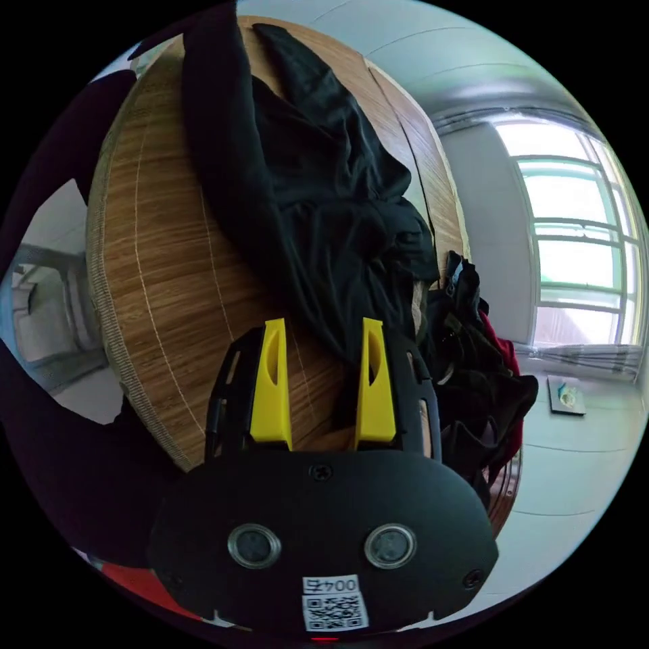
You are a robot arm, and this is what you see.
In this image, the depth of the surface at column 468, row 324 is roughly 0.521 m.
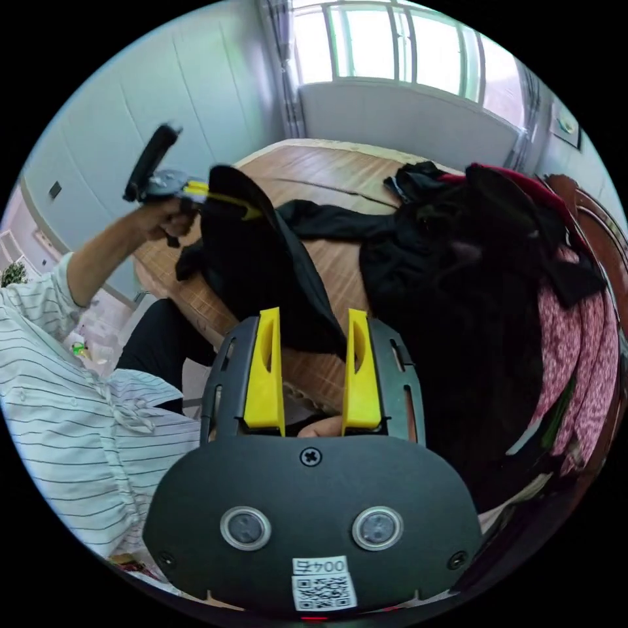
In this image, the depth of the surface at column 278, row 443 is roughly 0.047 m.
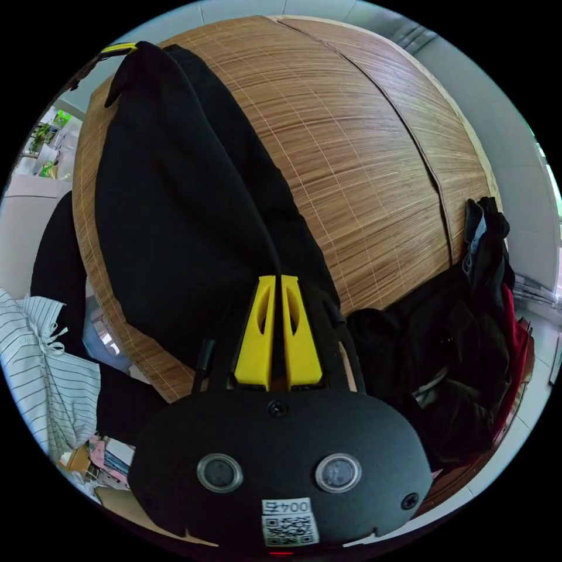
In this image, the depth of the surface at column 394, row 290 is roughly 0.258 m.
